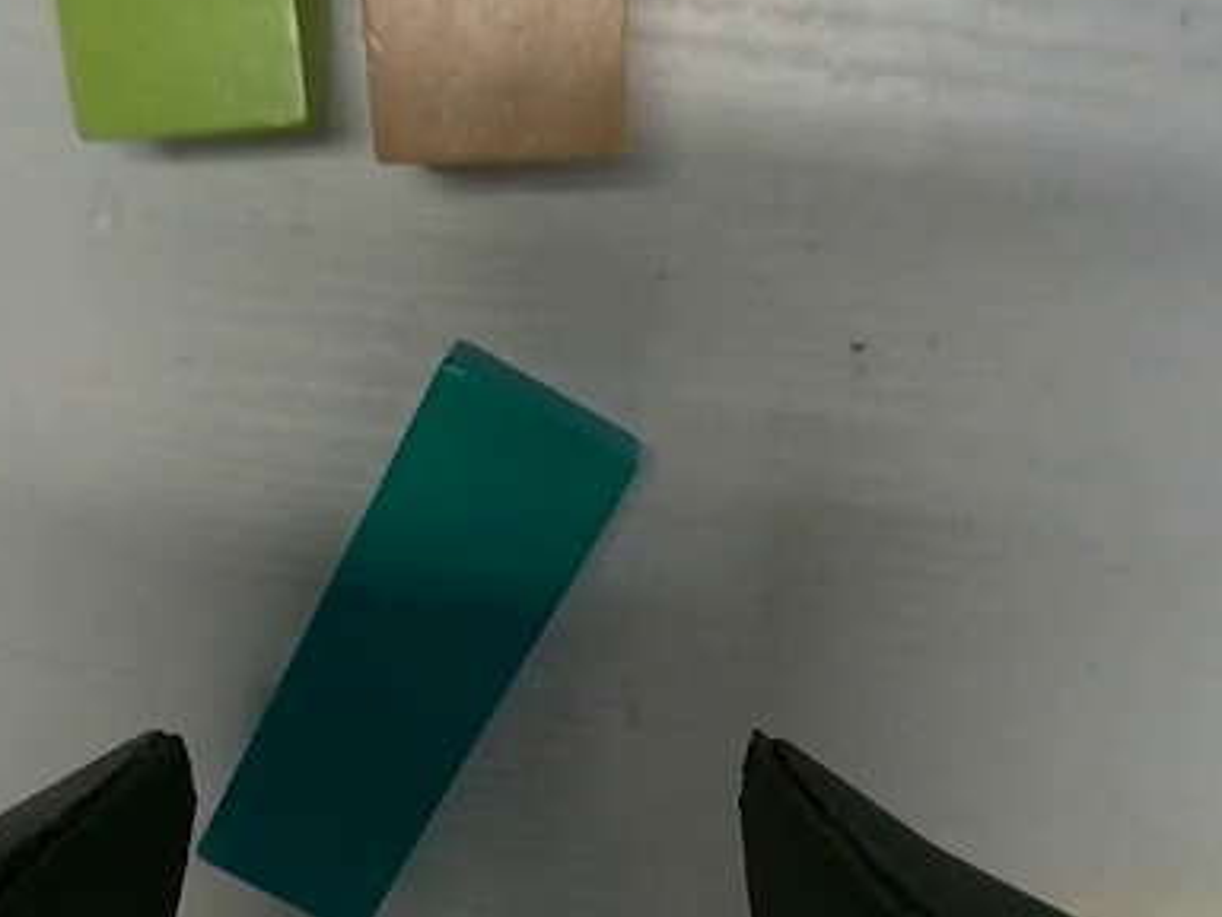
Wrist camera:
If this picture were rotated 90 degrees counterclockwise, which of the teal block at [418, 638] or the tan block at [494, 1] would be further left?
The tan block.
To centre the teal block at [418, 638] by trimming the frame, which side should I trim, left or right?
Right.
